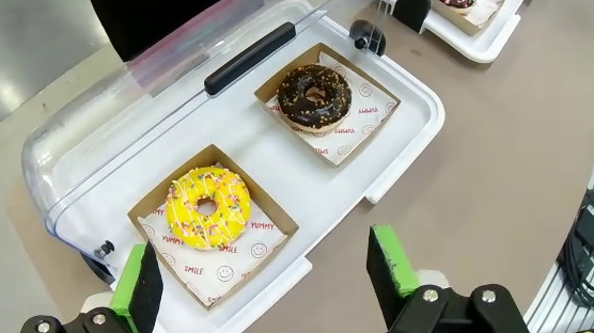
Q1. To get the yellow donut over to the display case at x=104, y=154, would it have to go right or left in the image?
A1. left

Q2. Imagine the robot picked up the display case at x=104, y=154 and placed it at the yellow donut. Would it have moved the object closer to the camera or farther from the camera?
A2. farther

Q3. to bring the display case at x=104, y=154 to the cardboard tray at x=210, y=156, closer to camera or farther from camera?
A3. farther

